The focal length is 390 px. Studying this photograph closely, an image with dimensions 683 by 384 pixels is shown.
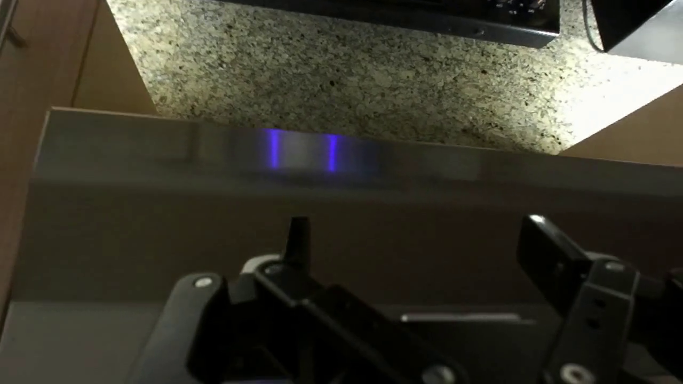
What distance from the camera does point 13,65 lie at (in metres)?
0.361

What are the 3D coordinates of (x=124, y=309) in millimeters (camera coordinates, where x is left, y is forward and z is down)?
(168, 300, 90)

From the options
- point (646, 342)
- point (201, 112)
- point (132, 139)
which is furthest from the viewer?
point (201, 112)

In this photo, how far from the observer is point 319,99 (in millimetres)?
778

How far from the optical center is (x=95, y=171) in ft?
0.648

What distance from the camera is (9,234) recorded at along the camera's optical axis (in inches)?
12.64

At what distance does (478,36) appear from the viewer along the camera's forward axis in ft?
2.769

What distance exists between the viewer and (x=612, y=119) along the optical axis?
35.12 inches

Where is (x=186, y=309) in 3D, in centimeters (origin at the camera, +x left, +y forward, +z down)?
(3.9, 9.7, 2.9)

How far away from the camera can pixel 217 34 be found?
2.535 ft

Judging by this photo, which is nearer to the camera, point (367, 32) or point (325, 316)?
point (325, 316)

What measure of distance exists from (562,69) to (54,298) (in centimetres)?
100.5

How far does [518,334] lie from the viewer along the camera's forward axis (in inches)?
3.60

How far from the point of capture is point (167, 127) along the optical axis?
212 mm

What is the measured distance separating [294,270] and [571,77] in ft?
3.243

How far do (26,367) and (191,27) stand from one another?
66.6cm

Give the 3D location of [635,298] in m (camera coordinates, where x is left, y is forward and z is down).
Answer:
(-0.080, 0.108, 0.029)

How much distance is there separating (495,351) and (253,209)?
0.169 metres

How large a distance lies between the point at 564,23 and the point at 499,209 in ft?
2.948

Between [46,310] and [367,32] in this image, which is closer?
[46,310]

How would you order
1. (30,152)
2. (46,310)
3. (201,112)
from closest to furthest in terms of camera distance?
(46,310), (30,152), (201,112)

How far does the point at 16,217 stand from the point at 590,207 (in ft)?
1.460
